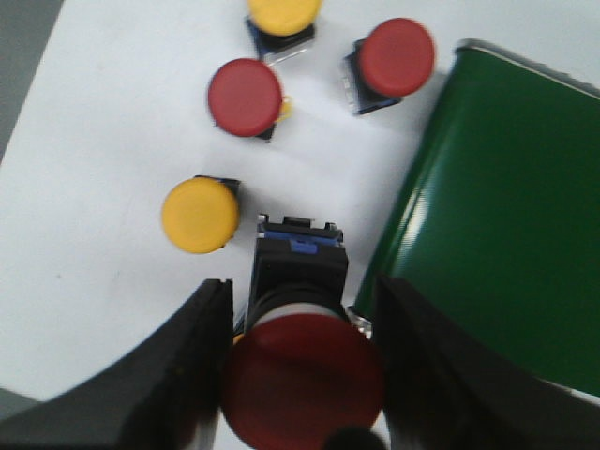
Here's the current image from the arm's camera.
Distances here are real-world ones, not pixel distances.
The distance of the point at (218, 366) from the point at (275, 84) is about 0.15 m.
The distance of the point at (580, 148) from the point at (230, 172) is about 0.20 m.
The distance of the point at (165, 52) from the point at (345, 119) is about 0.12 m.
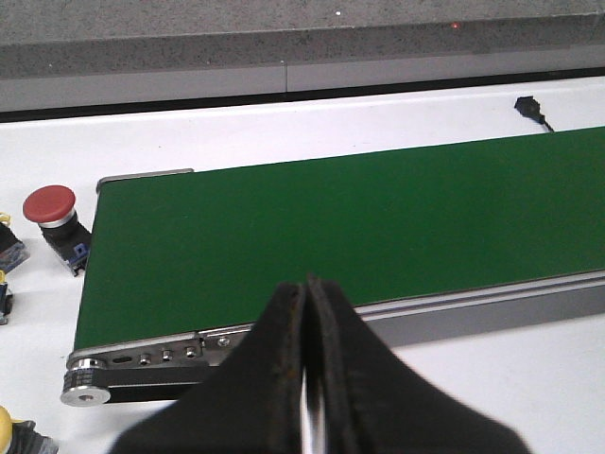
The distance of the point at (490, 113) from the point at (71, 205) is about 0.47 m.
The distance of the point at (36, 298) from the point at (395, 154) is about 0.33 m.
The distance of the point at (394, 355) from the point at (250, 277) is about 0.25 m.
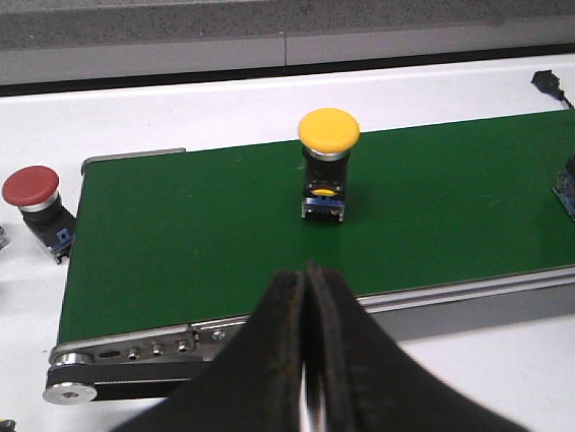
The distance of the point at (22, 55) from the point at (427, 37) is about 0.44 m.
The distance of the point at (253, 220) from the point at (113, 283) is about 0.10 m.
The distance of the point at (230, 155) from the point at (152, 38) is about 0.21 m.
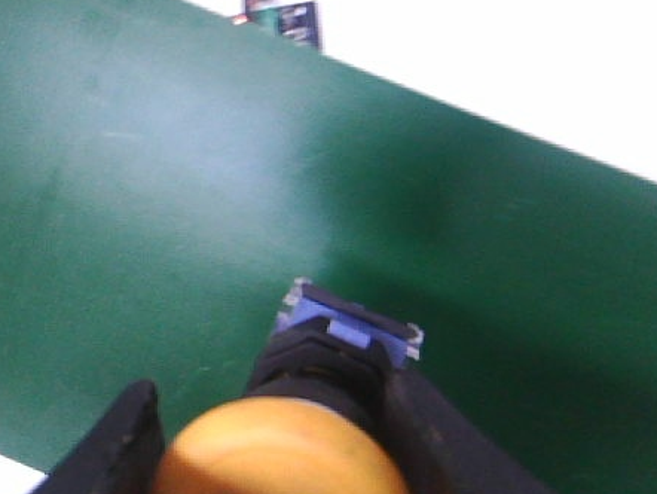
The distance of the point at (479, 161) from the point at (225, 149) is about 0.07 m.
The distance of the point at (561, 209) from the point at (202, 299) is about 0.10 m.
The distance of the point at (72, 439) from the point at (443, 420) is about 0.16 m.
